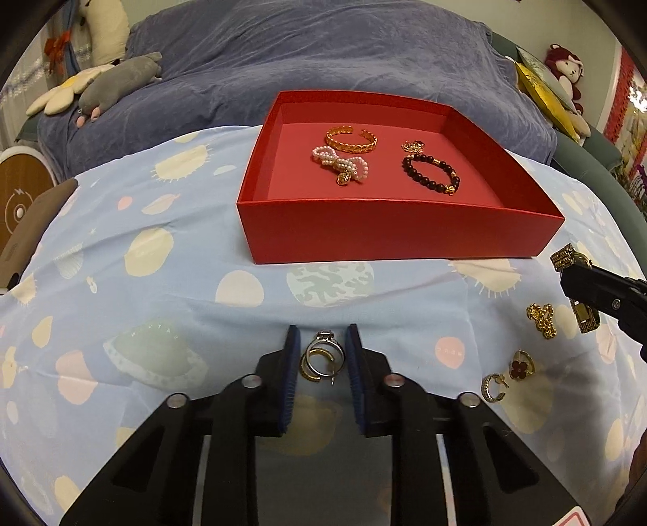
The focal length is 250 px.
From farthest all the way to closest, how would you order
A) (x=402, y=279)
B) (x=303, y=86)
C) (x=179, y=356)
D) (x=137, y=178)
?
(x=303, y=86) → (x=137, y=178) → (x=402, y=279) → (x=179, y=356)

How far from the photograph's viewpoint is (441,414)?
2.55 inches

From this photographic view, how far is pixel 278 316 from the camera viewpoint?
5.17 inches

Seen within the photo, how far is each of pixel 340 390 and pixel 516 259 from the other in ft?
0.582

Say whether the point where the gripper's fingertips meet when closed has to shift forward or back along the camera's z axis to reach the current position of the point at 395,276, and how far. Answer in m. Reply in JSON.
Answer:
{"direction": "forward", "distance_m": 0.020}

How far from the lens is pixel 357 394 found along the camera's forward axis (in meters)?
0.081

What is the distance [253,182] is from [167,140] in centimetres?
72.1

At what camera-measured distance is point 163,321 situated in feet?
0.397

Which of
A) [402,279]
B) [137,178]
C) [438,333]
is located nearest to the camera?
[438,333]

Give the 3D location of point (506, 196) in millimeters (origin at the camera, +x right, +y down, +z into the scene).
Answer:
(187, -78, 201)

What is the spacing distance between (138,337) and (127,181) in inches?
8.62

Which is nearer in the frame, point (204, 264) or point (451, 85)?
point (204, 264)

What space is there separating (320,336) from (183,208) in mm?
155

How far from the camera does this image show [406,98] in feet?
0.856

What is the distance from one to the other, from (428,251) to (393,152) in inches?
6.12

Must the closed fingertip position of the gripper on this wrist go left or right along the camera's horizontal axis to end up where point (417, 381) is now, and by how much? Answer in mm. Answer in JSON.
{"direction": "right", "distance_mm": 48}

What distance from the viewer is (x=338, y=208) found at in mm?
120

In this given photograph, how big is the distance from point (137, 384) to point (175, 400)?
0.067 metres

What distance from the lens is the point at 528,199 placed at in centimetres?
16.8

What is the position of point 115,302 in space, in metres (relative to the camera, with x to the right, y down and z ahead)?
(-0.143, 0.021, 0.126)

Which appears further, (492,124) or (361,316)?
(492,124)

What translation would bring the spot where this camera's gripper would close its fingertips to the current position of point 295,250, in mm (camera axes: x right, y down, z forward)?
(-17, -47, 14)

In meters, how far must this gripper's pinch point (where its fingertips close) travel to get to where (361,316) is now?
0.023

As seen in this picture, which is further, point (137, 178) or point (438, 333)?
point (137, 178)

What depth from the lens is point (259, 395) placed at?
0.074m

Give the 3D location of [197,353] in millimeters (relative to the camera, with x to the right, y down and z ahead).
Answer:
(-65, 42, 112)

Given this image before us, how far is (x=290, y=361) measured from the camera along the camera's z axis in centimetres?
9.4
